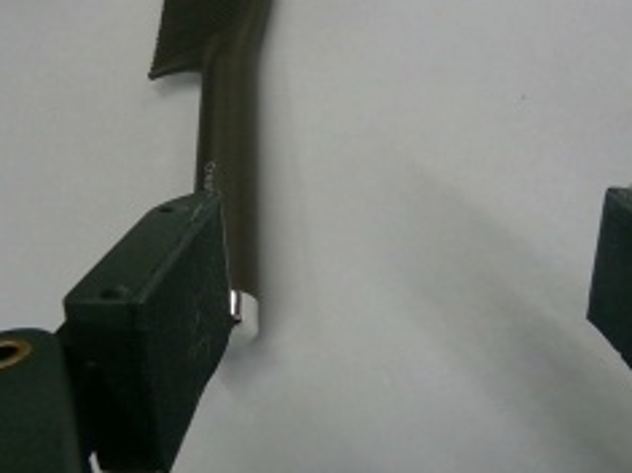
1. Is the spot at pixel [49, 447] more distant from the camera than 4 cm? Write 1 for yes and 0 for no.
1
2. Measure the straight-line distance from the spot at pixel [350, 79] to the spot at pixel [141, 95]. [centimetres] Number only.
8.8
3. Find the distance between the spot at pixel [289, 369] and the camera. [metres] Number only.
0.158
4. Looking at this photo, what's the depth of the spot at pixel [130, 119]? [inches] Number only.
9.0
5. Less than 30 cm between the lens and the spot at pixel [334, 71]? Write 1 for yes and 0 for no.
1
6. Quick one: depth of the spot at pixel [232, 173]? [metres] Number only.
0.176
